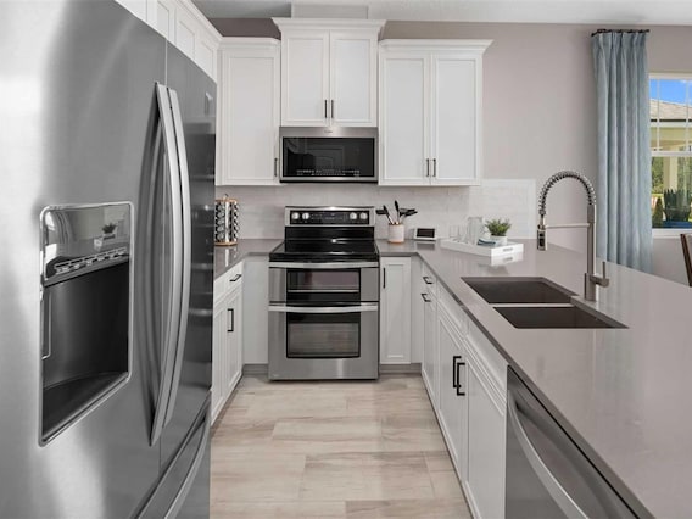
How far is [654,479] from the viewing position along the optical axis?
814 mm

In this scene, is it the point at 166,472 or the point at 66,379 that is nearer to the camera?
the point at 66,379

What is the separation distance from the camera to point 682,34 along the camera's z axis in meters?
5.07

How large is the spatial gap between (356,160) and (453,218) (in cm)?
98

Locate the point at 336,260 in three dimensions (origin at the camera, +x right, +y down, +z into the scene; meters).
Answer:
(-0.06, 0.00, 4.09)

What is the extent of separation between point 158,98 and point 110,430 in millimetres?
605

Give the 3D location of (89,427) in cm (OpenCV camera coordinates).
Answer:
(-39, 25, 96)

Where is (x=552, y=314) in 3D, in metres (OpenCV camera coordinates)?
(0.74, 0.20, 2.24)

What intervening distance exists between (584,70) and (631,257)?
157cm

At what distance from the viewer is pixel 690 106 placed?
529 centimetres

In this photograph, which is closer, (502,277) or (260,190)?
(502,277)

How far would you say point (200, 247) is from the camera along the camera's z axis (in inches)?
62.4

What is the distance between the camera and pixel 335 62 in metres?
4.51

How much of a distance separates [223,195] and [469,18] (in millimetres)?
2385

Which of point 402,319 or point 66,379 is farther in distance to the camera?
point 402,319

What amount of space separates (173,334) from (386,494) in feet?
5.44

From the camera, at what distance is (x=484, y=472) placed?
1.97 meters

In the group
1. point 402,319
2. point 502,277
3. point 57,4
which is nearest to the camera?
point 57,4

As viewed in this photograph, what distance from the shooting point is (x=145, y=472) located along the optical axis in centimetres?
121

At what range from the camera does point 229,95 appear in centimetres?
455

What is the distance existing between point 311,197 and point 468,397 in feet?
9.66

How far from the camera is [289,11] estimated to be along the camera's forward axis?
4754mm

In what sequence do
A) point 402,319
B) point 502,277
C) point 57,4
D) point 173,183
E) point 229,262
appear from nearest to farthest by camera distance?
point 57,4 < point 173,183 < point 502,277 < point 229,262 < point 402,319
